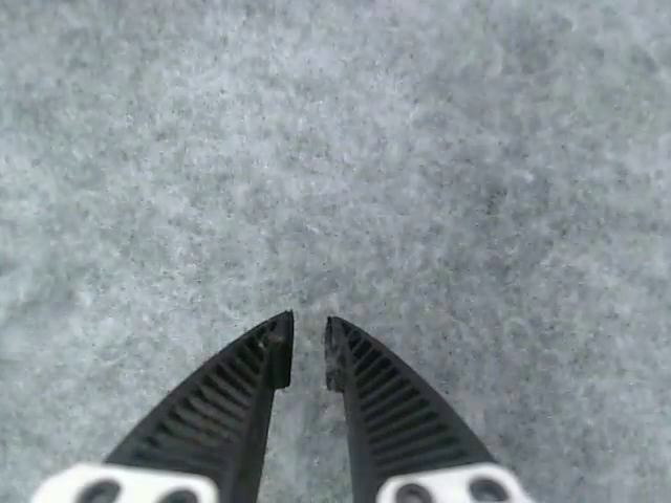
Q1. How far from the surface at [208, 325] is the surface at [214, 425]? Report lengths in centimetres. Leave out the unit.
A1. 6.0

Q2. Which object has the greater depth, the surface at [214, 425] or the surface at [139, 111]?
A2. surface at [139, 111]

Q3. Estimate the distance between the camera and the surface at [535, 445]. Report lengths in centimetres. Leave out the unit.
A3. 13.9

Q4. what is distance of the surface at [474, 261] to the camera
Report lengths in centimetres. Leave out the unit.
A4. 14.3

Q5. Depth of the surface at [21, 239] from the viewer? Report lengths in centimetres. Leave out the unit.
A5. 14.6

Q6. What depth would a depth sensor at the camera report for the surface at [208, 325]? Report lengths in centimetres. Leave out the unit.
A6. 14.2

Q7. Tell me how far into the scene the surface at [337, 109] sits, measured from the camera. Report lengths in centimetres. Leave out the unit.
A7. 14.8

